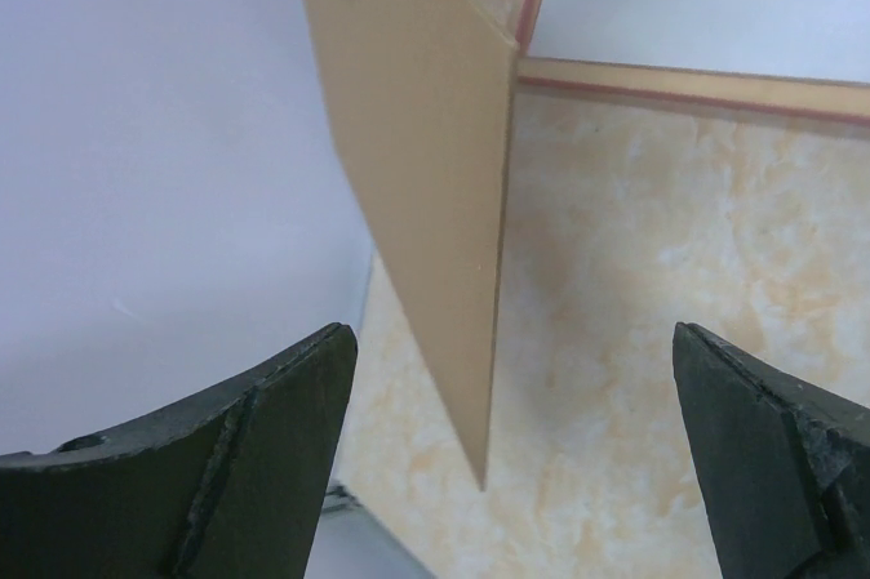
The approach depth from the fingertips to the brown backing board at (414, 53) is about 5.7 inches.
The left-right offset of the brown backing board at (414, 53) with respect to the end effector is 1.7 inches to the left.
